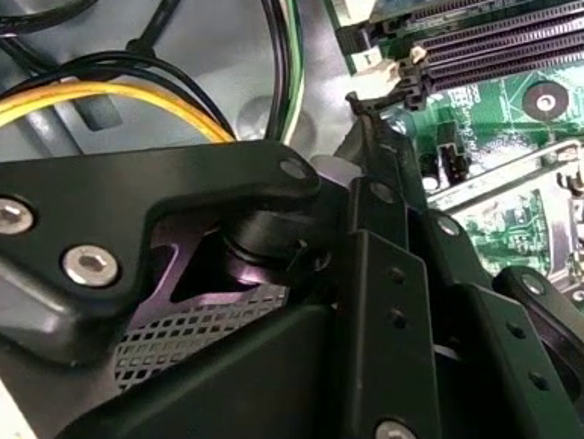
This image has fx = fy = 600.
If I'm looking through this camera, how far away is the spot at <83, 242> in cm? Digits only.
7.7

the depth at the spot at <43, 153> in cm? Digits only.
20.9

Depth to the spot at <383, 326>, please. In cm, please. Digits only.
8.2

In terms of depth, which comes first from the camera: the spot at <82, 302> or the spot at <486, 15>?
spot at <82, 302>

